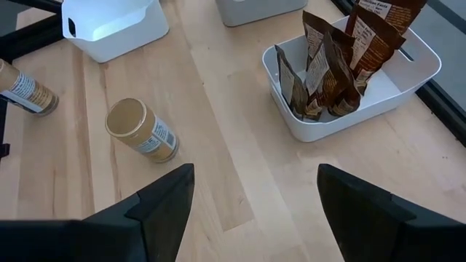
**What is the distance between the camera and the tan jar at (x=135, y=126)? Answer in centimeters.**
Around 29.8 cm.

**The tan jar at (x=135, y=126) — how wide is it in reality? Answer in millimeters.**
Around 53 mm.

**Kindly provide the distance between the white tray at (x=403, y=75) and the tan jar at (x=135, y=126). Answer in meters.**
Around 0.384 m.

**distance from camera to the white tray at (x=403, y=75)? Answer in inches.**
Around 13.4 in.

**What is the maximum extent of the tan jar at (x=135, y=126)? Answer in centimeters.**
Around 11.7 cm.

